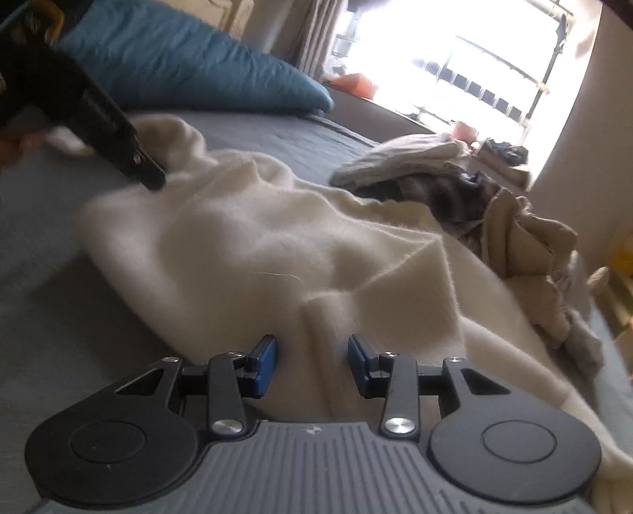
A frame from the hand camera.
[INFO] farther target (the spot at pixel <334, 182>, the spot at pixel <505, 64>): spot at pixel <505, 64>
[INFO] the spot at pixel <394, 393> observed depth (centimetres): 7
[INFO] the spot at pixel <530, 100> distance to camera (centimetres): 153
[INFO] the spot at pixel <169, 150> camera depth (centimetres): 33
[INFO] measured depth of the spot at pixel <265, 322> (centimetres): 14
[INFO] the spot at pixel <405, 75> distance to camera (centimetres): 189
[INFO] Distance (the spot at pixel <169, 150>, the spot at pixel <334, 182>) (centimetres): 27
